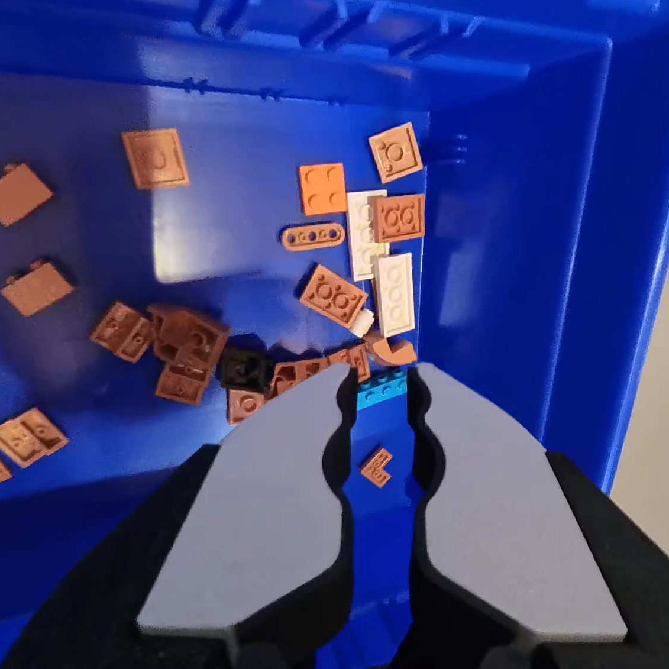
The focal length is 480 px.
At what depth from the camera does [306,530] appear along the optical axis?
0.244ft

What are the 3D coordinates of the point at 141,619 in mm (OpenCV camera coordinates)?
(-25, 39, 62)

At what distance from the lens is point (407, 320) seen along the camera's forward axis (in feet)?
0.68

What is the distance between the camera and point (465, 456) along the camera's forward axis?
0.09 metres

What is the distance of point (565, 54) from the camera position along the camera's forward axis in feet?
0.43

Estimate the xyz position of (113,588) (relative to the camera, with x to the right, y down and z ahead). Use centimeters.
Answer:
(-3.1, 3.7, 6.7)

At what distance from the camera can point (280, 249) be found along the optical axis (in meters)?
0.19

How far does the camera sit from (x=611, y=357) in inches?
5.06

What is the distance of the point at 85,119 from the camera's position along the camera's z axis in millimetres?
157

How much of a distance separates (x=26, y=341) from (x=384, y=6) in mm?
142

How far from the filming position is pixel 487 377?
17.7 centimetres

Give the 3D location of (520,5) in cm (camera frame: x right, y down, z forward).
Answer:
(3.9, -6.6, 10.4)

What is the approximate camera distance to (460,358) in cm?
19.0
